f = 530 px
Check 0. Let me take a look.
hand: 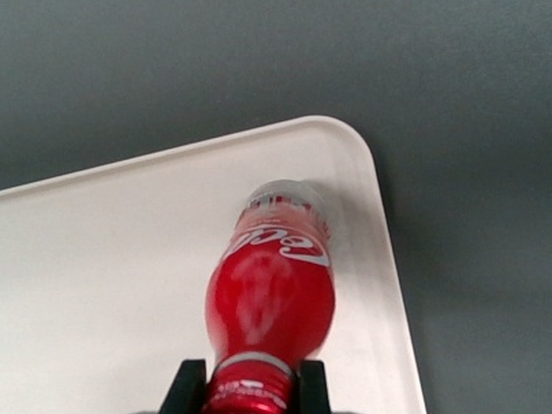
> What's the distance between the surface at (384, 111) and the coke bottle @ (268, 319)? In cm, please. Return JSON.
{"answer_cm": 18.0}
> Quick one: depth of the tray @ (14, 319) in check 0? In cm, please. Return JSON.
{"answer_cm": 34.8}
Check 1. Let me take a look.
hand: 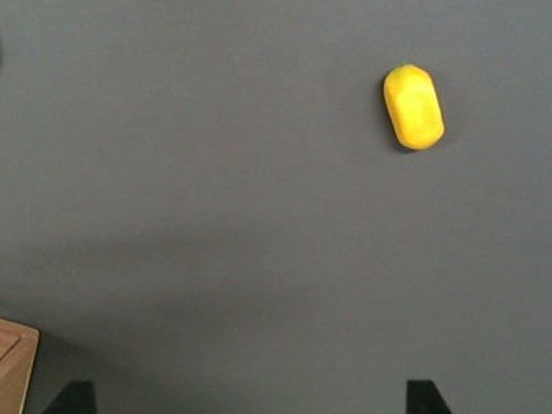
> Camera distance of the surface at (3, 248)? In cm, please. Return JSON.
{"answer_cm": 56.9}
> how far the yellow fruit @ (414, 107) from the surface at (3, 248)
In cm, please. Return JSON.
{"answer_cm": 45.3}
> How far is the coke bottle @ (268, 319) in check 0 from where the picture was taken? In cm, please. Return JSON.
{"answer_cm": 17.4}
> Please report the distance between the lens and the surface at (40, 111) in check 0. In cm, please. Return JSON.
{"answer_cm": 34.3}
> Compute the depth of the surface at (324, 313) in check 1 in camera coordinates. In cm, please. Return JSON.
{"answer_cm": 59.4}
